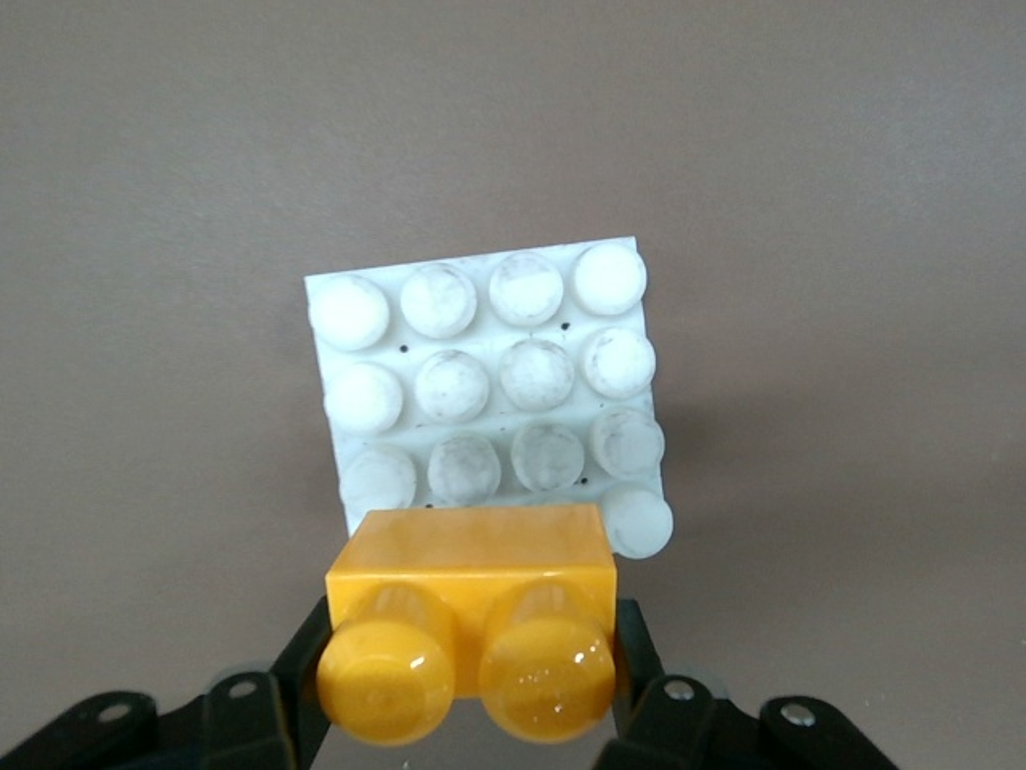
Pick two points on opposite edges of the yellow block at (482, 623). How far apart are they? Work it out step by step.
Actual size: about 5.9 cm
Opposite edges: (333, 625), (612, 622)
Size in pixels = sqrt((612 - 333)^2 + (625 - 622)^2) = 279 px
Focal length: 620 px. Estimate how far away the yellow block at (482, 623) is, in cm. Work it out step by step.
Depth = focal length * actual size / size in pixels = 620 * 5.9 / 279 = 13.1 cm
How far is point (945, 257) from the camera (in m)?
0.269
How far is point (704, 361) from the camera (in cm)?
26.0
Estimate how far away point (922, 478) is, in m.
0.280
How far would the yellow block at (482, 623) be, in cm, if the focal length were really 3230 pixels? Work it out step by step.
Depth = focal length * actual size / size in pixels = 3230 * 5.9 / 279 = 68.3 cm
